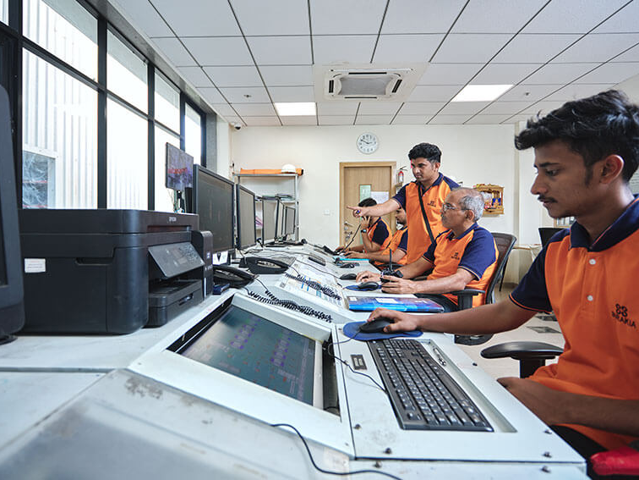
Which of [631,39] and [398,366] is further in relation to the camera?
[631,39]

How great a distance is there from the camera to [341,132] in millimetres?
6066

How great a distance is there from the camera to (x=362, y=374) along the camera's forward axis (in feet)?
2.39

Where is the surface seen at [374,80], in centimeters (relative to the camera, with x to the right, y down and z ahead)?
(64, -187, 413)

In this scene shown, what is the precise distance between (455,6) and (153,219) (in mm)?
3065

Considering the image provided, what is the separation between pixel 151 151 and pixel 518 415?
15.2 feet

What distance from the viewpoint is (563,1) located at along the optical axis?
2.71m

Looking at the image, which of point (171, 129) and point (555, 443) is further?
point (171, 129)

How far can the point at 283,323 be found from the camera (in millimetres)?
1016

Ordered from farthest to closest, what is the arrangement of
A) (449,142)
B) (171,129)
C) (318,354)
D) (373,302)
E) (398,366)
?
(449,142), (171,129), (373,302), (318,354), (398,366)

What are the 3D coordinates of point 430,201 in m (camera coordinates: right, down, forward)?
(0.87, -0.30, 2.74)

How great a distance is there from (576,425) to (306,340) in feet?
2.10

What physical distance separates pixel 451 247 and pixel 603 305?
131 centimetres

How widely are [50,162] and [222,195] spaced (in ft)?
7.33

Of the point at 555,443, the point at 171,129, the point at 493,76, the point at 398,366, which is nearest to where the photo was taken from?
the point at 555,443

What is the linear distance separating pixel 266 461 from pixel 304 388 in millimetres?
316

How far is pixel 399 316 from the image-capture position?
1010 mm

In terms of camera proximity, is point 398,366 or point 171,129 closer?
point 398,366

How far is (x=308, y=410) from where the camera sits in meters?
0.54

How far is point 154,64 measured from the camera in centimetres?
422

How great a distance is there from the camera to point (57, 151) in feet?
9.81

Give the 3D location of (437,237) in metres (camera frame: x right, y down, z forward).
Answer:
(0.86, -0.02, 2.55)

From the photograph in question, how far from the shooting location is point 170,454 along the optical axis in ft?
1.30
